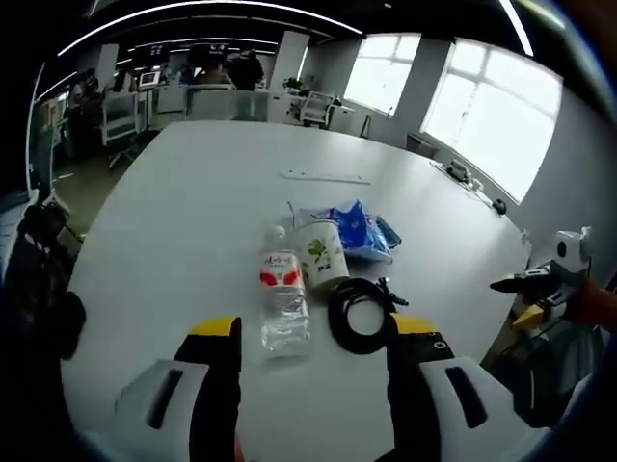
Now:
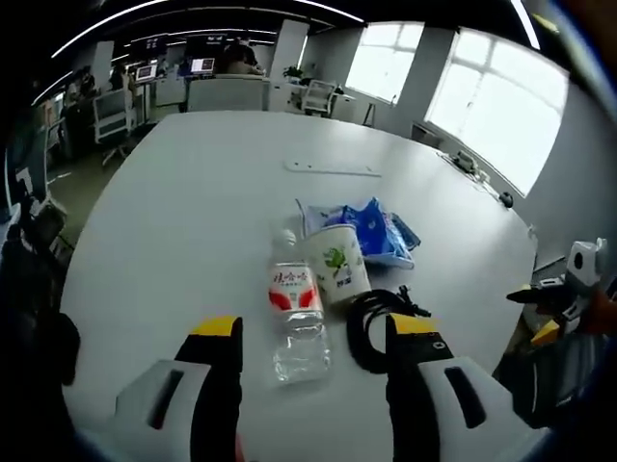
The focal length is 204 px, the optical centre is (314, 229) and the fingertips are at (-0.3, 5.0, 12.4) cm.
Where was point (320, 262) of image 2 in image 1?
[305, 251]
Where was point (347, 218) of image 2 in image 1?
[333, 219]
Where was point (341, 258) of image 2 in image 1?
[322, 247]
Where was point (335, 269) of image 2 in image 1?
[316, 256]
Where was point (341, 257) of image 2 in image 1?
[322, 246]
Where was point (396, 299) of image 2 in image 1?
[376, 289]
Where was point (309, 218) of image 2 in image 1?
[299, 219]
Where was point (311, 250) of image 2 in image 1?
[298, 241]
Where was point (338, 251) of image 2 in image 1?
[320, 242]
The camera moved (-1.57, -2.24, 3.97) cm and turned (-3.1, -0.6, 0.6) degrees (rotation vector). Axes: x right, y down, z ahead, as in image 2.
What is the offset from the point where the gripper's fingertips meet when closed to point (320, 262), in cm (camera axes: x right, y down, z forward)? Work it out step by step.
Match in image 1: (305, 251)
Lens distortion: small
With the camera's turn undone = (305, 251) rotated by (3.1, 0.6, -0.6) degrees = (307, 240)
Parallax in y = 240 − 262 = -22 px
Pixels from centre = 240 − 229 = 11 px
Depth = (focal length × move down − pixels from centre × move ahead) / parallax = (204 × (-2.24) − 11 × 3.97) / (-22) = (-456.96 − 43.67) / (-22) = -500.63 / (-22) = 22.8 cm
Right of the camera = (x − centre x) × depth / focal length = (320 − 314) × 22.8 / 204 = 0.7 cm
Down from the camera = (y − centre y) × depth / focal length = (262 − 229) × 22.8 / 204 = 3.7 cm
From the fingertips = (right, down, depth) − fingertips = (0.7, 3.7, 22.8) − (-0.3, 5.0, 12.4) = (1.0, -1.3, 10.4) cm
Between the fingers? no
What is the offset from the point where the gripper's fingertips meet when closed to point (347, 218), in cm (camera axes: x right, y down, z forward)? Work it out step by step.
Match in image 1: (333, 219)
Lens distortion: small
With the camera's turn undone = (333, 219) rotated by (3.1, 0.6, -0.6) degrees = (335, 208)
Parallax in x = 335 − 347 = -12 px
Pixels from centre = 335 − 314 = 21 px
Depth = (focal length × move right − pixels from centre × move ahead) / parallax = (204 × (-1.57) − 21 × 3.97) / (-12) = (-320.28 − 83.37) / (-12) = -403.65 / (-12) = 33.6 cm
Right of the camera = (x − centre x) × depth / focal length = (347 − 314) × 33.6 / 204 = 5.4 cm
Down from the camera = (y − centre y) × depth / focal length = (218 − 229) × 33.6 / 204 = -1.8 cm
From the fingertips = (right, down, depth) − fingertips = (5.4, -1.8, 33.6) − (-0.3, 5.0, 12.4) = (5.7, -6.8, 21.2) cm
Between the fingers? no
